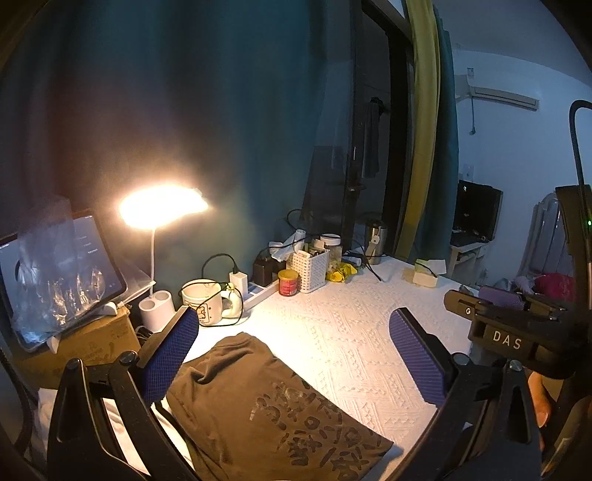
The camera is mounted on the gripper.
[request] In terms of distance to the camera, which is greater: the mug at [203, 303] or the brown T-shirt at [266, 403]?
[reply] the mug
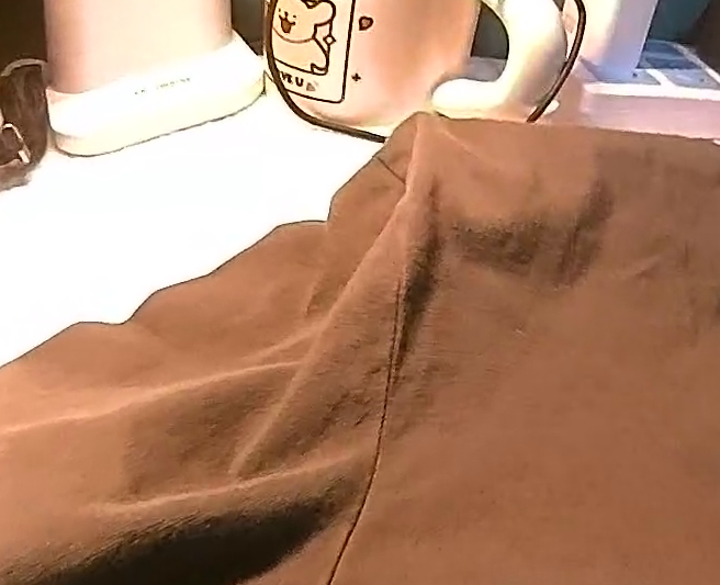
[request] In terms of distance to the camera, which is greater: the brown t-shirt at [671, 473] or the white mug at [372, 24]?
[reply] the white mug
